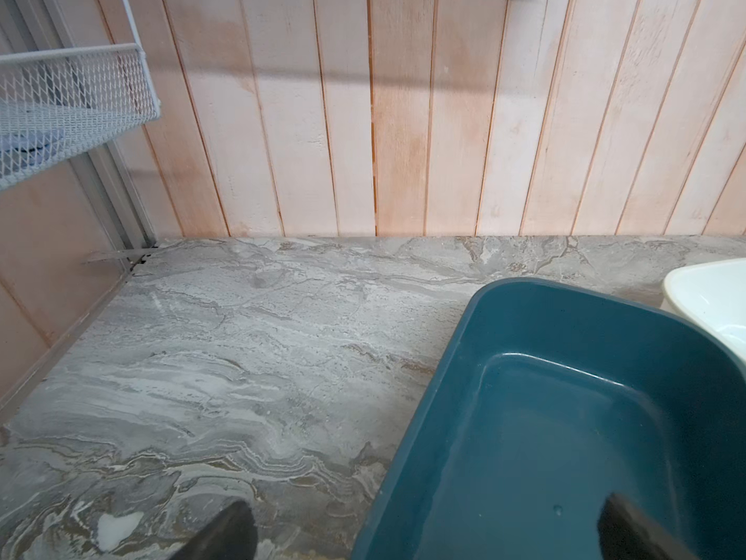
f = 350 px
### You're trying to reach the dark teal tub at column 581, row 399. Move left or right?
right

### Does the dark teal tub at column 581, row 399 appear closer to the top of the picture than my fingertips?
Yes

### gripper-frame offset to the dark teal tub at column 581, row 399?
Right 11.6 cm, down 7.9 cm and forward 14.1 cm

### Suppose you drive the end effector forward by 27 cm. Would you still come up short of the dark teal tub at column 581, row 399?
No

